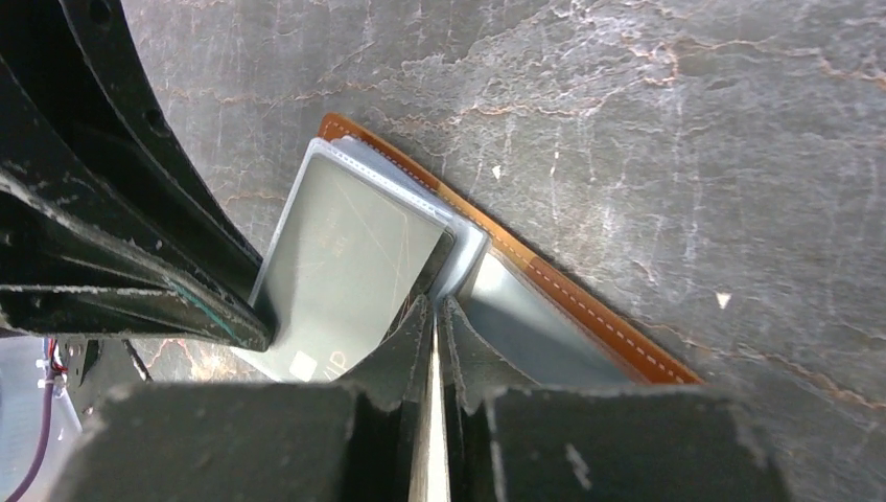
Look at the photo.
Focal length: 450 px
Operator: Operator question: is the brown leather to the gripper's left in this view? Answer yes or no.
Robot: No.
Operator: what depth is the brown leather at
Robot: Approximately 11.8 cm.
